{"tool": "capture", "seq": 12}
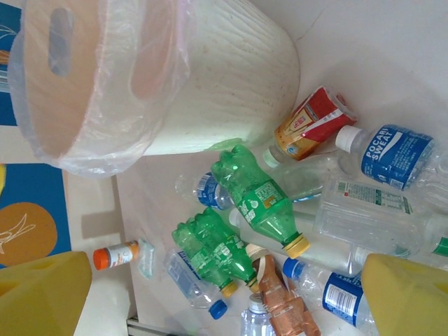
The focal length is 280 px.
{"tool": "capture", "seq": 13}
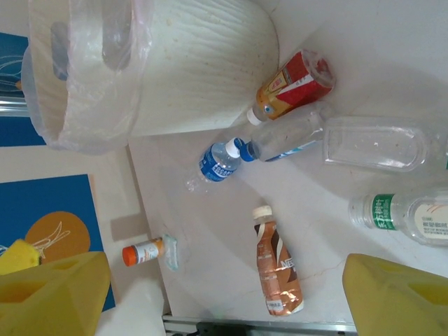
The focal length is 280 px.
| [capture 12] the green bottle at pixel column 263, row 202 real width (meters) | 0.059 |
